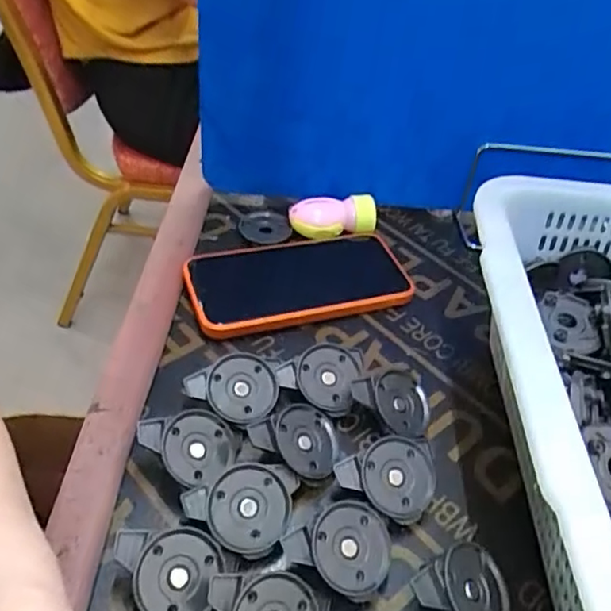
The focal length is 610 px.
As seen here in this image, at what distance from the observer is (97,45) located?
3.591 ft

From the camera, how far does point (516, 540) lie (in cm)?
33.1

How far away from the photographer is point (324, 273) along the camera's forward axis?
0.470 m

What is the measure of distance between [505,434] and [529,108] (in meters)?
0.209

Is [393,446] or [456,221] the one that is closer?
[393,446]

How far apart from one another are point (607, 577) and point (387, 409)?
0.174m

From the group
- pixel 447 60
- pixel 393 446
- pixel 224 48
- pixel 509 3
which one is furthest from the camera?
pixel 224 48

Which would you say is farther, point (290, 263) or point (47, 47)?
point (47, 47)

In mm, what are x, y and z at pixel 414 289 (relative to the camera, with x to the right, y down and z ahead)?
(85, -13, 472)

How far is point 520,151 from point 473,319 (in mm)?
148

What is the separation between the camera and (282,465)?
33.1cm

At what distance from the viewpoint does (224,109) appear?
553 mm

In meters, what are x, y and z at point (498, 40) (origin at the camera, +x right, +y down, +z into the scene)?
(0.088, -0.121, 0.275)

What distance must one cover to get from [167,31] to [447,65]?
0.894 metres

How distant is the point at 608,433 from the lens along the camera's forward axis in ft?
0.938

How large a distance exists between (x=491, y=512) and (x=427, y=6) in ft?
0.866

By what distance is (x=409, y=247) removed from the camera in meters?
0.527

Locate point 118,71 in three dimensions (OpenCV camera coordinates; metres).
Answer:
(-0.362, -0.453, 1.187)

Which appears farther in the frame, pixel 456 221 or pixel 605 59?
pixel 456 221

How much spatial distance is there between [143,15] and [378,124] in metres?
0.815

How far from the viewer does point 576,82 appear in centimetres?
36.4

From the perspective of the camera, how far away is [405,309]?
46.1 cm

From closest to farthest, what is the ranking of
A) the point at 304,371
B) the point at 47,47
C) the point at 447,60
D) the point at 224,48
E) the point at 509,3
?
1. the point at 509,3
2. the point at 447,60
3. the point at 304,371
4. the point at 224,48
5. the point at 47,47
